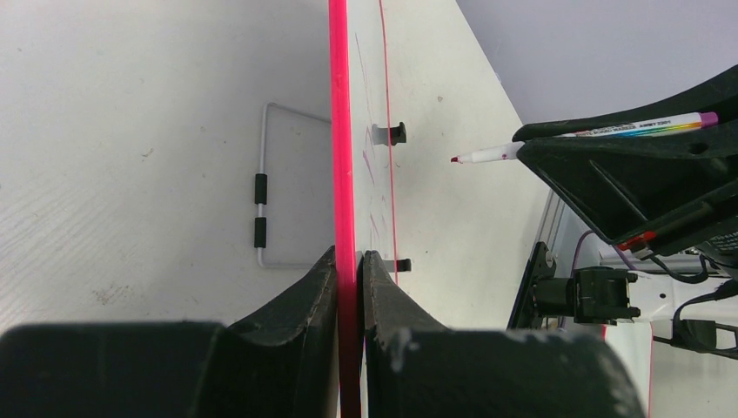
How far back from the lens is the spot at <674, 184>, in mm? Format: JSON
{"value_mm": 195}
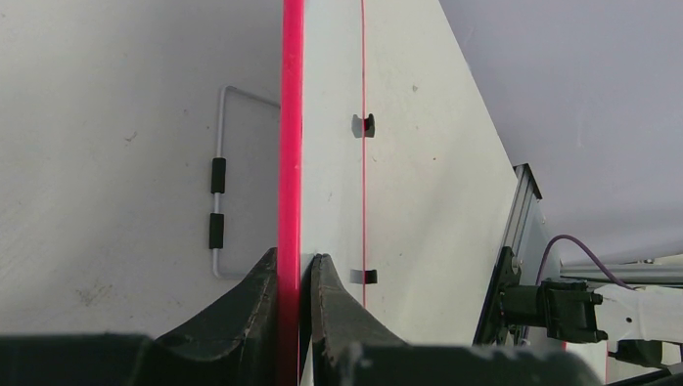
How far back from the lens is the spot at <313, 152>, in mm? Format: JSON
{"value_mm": 140}
